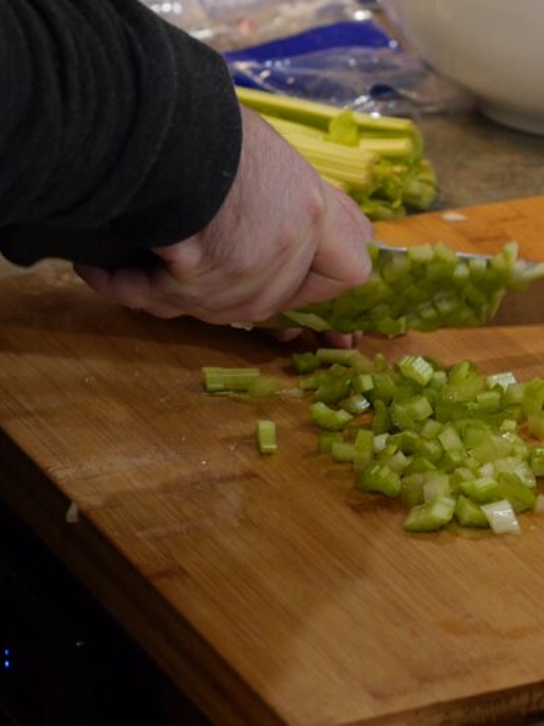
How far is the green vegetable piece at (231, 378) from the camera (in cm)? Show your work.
Edges: (201, 376), (262, 376)
Physical span ≈ 3.4 cm
Apparent span = 262 - 201 = 61 px
Focal length ≈ 3110 px
Depth = focal length * physical span / apparent span = 3110 * 3.4 / 61 = 173.3 cm
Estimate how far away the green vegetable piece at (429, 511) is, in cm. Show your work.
Edges: (403, 525), (455, 507)
Physical span ≈ 2.9 cm
Apparent span = sqrt((455 - 403)^2 + (525 - 507)^2) = 55 px
Depth = focal length * physical span / apparent span = 3110 * 2.9 / 55 = 164.0 cm
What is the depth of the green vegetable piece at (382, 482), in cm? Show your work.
Edges: (357, 475), (402, 485)
Physical span ≈ 2.5 cm
Apparent span = sqrt((402 - 357)^2 + (485 - 475)^2) = 46 px
Depth = focal length * physical span / apparent span = 3110 * 2.5 / 46 = 169.0 cm
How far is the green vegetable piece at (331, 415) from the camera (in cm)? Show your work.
Edges: (308, 407), (351, 421)
Physical span ≈ 2.5 cm
Apparent span = sqrt((351 - 308)^2 + (421 - 407)^2) = 45 px
Depth = focal length * physical span / apparent span = 3110 * 2.5 / 45 = 172.8 cm
